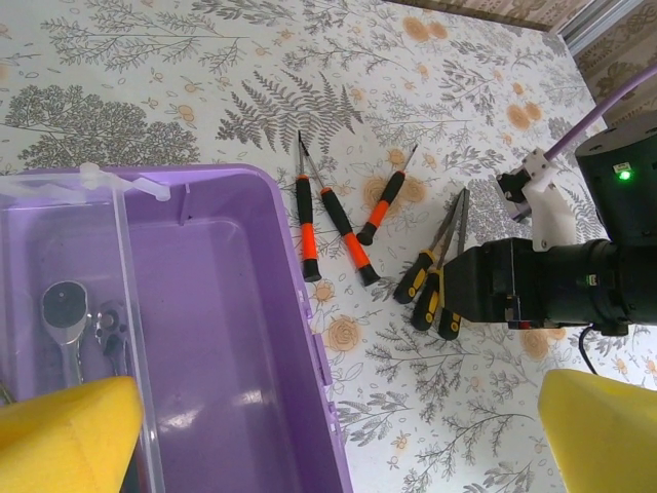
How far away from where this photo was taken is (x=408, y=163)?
427mm

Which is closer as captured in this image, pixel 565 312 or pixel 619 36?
pixel 565 312

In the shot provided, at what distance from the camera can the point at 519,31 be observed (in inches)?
24.70

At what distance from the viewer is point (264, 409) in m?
0.284

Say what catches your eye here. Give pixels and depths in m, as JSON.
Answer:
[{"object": "case", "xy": [319, 359], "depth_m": 0.239}, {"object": "files", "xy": [426, 293], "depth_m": 0.367}, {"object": "chrome ratchet", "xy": [65, 309], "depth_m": 0.242}]

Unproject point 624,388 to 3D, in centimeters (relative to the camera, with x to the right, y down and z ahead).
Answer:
(5.8, 2.8, 7.8)

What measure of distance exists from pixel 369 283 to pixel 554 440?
26.2 cm

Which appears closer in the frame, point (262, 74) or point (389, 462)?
point (389, 462)

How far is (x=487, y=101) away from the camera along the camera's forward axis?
1.725 ft

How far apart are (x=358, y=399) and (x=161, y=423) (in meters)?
0.145

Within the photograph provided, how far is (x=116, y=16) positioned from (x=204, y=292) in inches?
10.02

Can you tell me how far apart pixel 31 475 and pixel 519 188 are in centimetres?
32.5

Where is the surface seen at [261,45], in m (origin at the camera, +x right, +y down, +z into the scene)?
(-0.071, -0.202, 0.398)

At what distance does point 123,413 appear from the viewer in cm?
8.8

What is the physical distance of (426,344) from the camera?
1.182 feet

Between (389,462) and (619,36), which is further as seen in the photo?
(619,36)

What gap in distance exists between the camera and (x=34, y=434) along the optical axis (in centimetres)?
6.6

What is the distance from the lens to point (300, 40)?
16.65 inches
